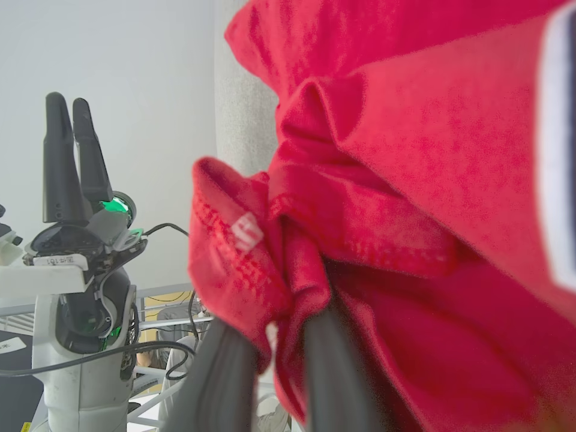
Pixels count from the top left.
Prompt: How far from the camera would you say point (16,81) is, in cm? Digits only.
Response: 56.3

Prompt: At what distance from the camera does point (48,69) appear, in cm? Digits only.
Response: 57.3

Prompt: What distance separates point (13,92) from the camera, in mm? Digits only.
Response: 565

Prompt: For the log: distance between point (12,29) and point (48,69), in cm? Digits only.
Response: 9.8

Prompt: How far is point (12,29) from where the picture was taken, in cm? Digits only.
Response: 53.9

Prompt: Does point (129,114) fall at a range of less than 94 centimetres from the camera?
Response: yes

